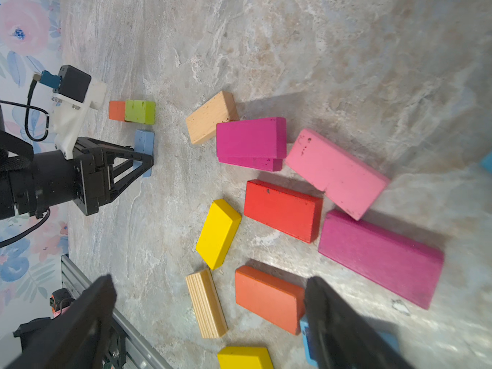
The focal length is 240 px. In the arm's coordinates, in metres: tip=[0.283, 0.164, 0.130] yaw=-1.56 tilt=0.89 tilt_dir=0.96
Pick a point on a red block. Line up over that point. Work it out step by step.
Red block: at (288, 210)
Going straight down, the gripper lands at: (323, 230)
Error right in the picture ≈ -0.026 m
Error up in the picture ≈ 0.009 m
Picture right, in the arm's axes = (cos(yaw), sin(yaw)) = (cos(-1.56), sin(-1.56)) = (0.011, -1.000)
Picture up, in the arm's axes = (-sin(yaw), cos(yaw)) = (1.000, 0.011)
Move = error right × picture right + error up × picture up = -0.026 × (0.011, -1.000) + 0.009 × (1.000, 0.011) = (0.009, 0.026) m
Target = tip + move = (0.283, 0.164) + (0.009, 0.026) = (0.292, 0.190) m
Length of the move = √(0.009² + 0.026²) = 0.028 m
Lined up before moving (within 0.02 m)? 0.028 ≥ 0.02, so no
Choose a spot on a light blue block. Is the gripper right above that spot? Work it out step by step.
Light blue block: at (143, 136)
Going straight down, the gripper lands at: (323, 230)
Error right in the picture ≈ -0.243 m
Error up in the picture ≈ 0.070 m
Picture right, in the arm's axes = (cos(yaw), sin(yaw)) = (cos(-1.56), sin(-1.56)) = (0.011, -1.000)
Picture up, in the arm's axes = (-sin(yaw), cos(yaw)) = (1.000, 0.011)
Move = error right × picture right + error up × picture up = -0.243 × (0.011, -1.000) + 0.070 × (1.000, 0.011) = (0.067, 0.244) m
Target = tip + move = (0.283, 0.164) + (0.067, 0.244) = (0.350, 0.408) m
Length of the move = √(0.067² + 0.244²) = 0.253 m
Lined up (within 0.02 m)? 0.253 ≥ 0.02, so no
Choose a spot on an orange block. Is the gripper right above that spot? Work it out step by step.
Orange block: at (266, 295)
Going straight down, the gripper lands at: (323, 230)
Error right in the picture ≈ -0.047 m
Error up in the picture ≈ -0.060 m
Picture right, in the arm's axes = (cos(yaw), sin(yaw)) = (cos(-1.56), sin(-1.56)) = (0.011, -1.000)
Picture up, in the arm's axes = (-sin(yaw), cos(yaw)) = (1.000, 0.011)
Move = error right × picture right + error up × picture up = -0.047 × (0.011, -1.000) + (-0.060) × (1.000, 0.011) = (-0.061, 0.046) m
Target = tip + move = (0.283, 0.164) + (-0.061, 0.046) = (0.222, 0.210) m
Length of the move = √((-0.061)² + 0.046²) = 0.076 m
Lined up (within 0.02 m)? 0.076 ≥ 0.02, so no
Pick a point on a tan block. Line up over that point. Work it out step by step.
Tan block: at (218, 110)
Going straight down, the gripper lands at: (323, 230)
Error right in the picture ≈ -0.099 m
Error up in the picture ≈ 0.088 m
Picture right, in the arm's axes = (cos(yaw), sin(yaw)) = (cos(-1.56), sin(-1.56)) = (0.011, -1.000)
Picture up, in the arm's axes = (-sin(yaw), cos(yaw)) = (1.000, 0.011)
Move = error right × picture right + error up × picture up = -0.099 × (0.011, -1.000) + 0.088 × (1.000, 0.011) = (0.087, 0.100) m
Target = tip + move = (0.283, 0.164) + (0.087, 0.100) = (0.370, 0.264) m
Length of the move = √(0.087² + 0.100²) = 0.133 m
Lined up before moving (within 0.02 m)? 0.133 ≥ 0.02, so no
